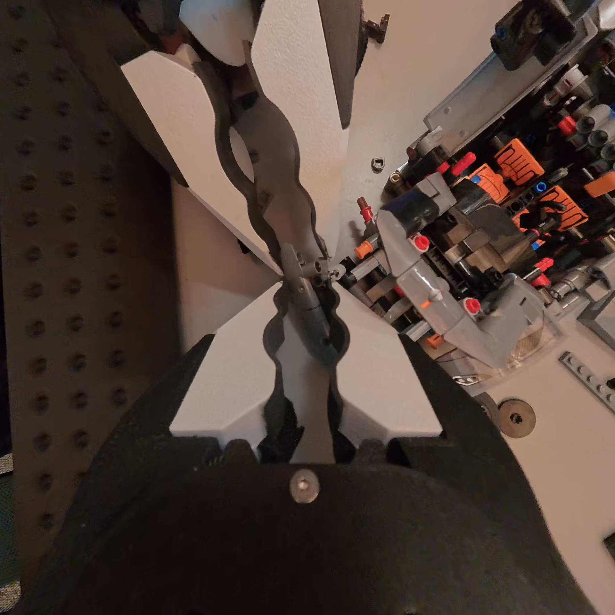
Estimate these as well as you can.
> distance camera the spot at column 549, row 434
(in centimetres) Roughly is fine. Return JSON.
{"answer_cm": 16}
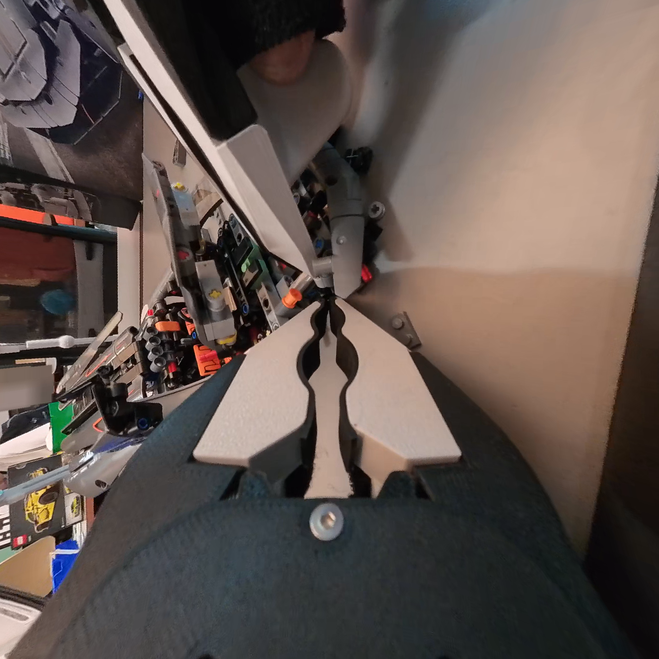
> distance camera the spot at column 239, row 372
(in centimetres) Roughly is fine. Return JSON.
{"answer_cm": 9}
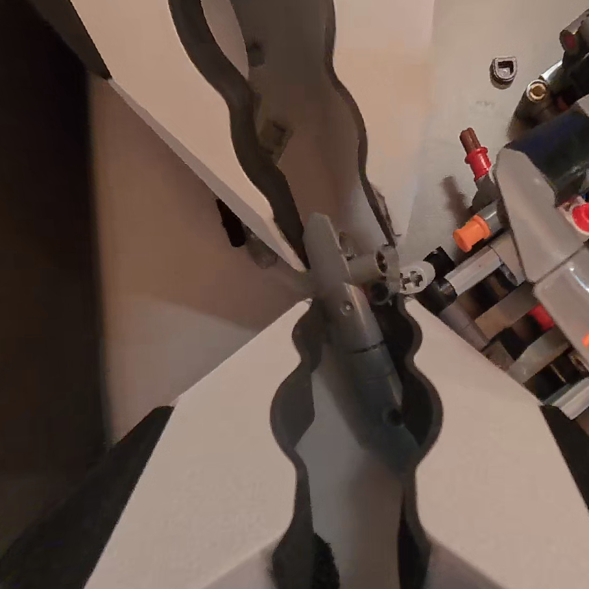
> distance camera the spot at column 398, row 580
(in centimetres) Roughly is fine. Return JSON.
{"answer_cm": 15}
